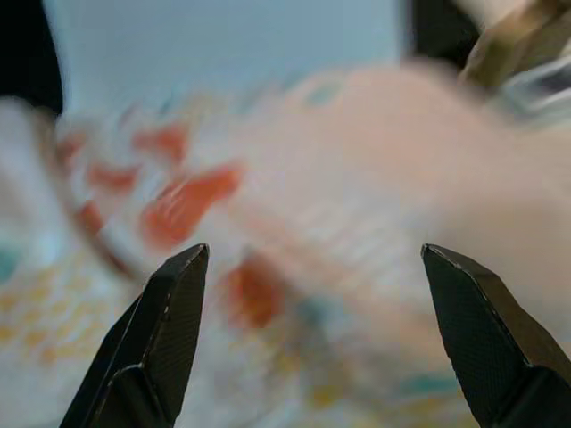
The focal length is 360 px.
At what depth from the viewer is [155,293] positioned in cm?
8.2

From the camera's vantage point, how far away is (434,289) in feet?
0.346

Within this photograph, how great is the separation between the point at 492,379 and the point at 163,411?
69 millimetres

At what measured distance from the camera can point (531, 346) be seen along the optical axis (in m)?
0.069

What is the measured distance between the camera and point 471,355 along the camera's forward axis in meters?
0.085

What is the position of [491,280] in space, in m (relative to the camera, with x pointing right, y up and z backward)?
(0.048, -0.016, -0.084)

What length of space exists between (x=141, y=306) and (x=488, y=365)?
76mm

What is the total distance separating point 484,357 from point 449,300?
0.019 meters

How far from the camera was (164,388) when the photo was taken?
0.075m

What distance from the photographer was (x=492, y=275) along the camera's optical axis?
86mm

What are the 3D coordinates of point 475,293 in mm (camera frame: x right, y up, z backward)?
(44, -19, -83)

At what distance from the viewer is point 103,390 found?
0.211ft

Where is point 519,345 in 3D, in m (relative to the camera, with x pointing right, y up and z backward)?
(0.045, -0.026, -0.070)

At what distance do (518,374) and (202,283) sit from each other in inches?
3.08

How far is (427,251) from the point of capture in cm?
11.2

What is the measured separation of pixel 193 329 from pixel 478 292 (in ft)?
0.230

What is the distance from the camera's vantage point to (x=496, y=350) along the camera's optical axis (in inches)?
2.95
